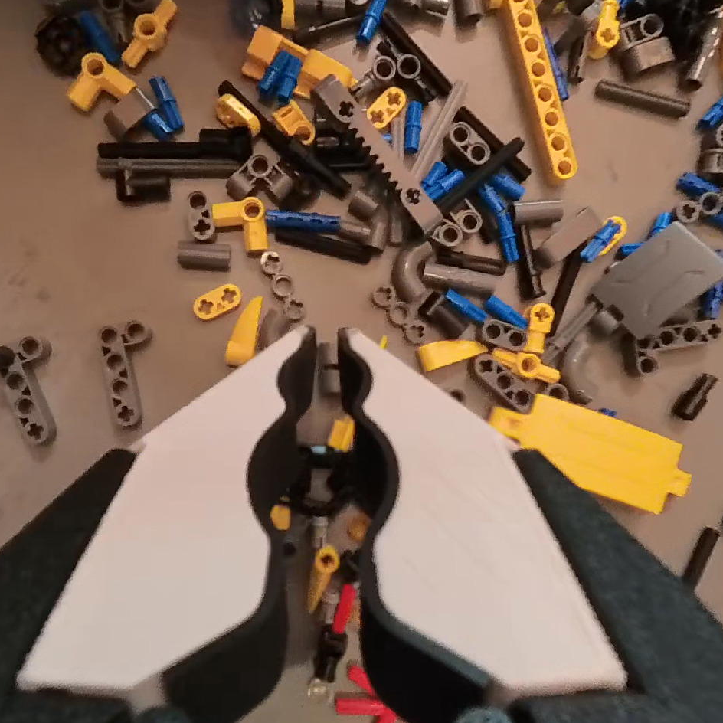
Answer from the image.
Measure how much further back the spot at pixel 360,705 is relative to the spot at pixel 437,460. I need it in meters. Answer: About 0.098 metres.
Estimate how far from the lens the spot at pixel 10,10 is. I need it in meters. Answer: About 0.191 metres.
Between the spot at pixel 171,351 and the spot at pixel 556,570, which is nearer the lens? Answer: The spot at pixel 556,570.
